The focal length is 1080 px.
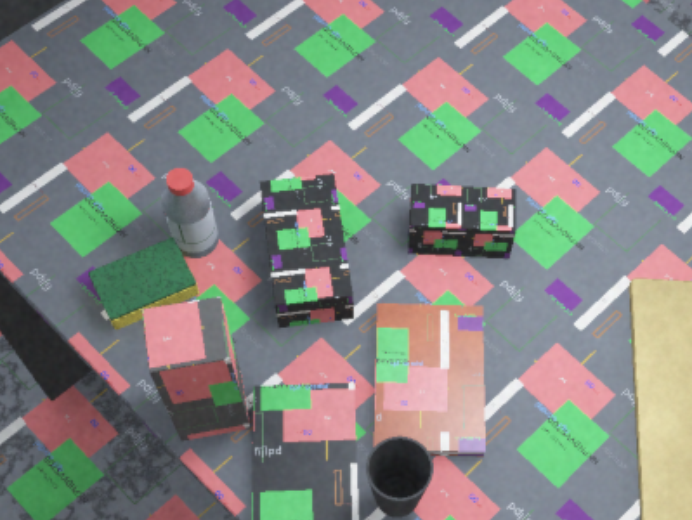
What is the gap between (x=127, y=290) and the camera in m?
1.33

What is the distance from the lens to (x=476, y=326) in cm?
131.2

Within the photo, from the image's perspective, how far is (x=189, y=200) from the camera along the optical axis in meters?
1.29

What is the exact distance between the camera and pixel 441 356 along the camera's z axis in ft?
4.24

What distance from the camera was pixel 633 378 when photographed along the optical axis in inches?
50.69

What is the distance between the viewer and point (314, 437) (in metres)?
1.25

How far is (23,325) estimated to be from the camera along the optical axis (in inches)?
80.55

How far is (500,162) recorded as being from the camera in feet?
4.76
